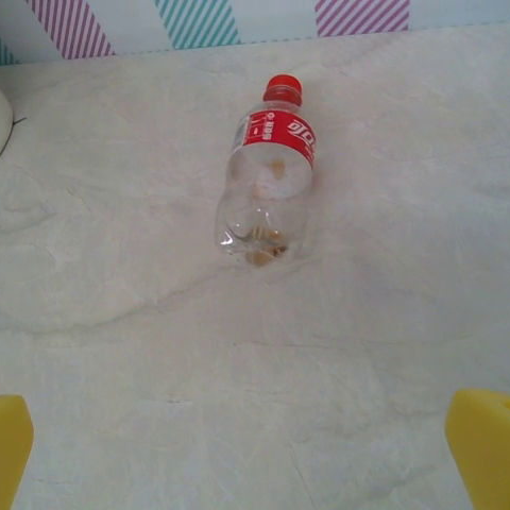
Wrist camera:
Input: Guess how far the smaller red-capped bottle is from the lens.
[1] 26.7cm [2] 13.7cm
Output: 1
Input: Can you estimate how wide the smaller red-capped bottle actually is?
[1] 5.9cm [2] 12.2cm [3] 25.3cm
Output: 1
